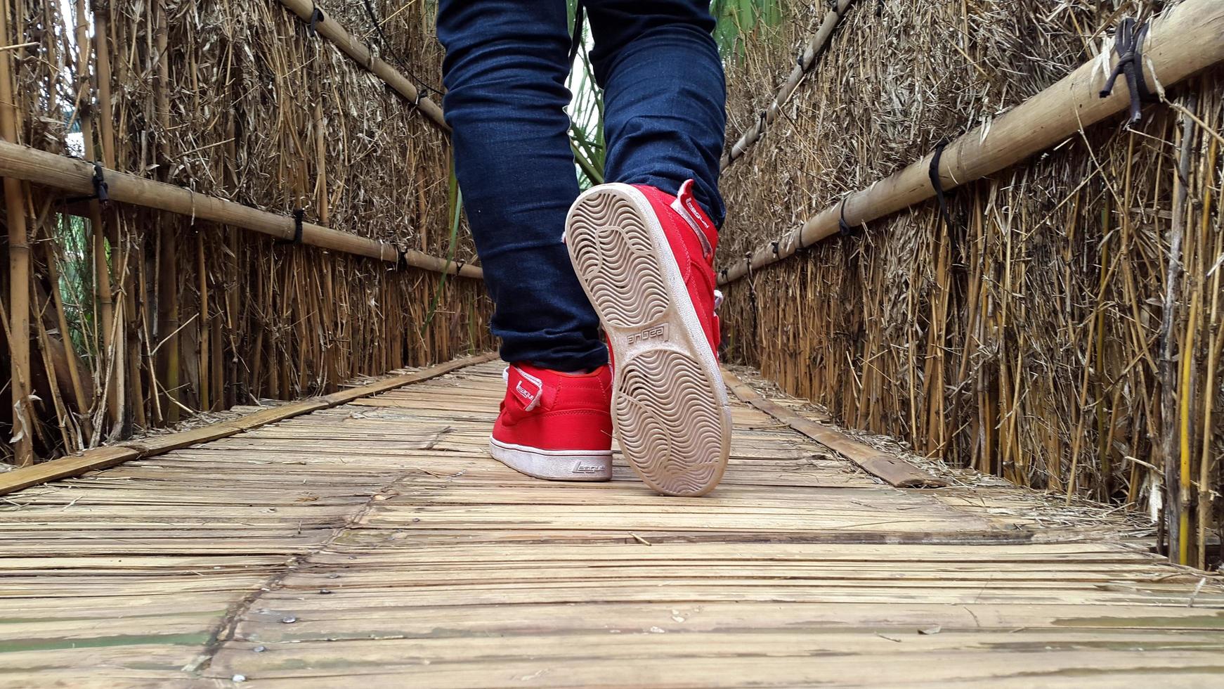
Q: distance from the black rubber tie on bamboo at (1130,66) to the bamboo stalk at (1166,340)? Use millimeters. Leave out the unit.
A: 213
Q: distance from the surface at (72,81) to the red sneaker at (656,330)? Use millimeters. Leave out the unit.
A: 732
Q: distance from the surface at (52,268) to the surface at (107,356)? Use millimeters. Leave out the unit.
A: 122
Q: Has the red sneaker at (656,330) got more than 2000 millimeters of space between it and the camera?
A: No.
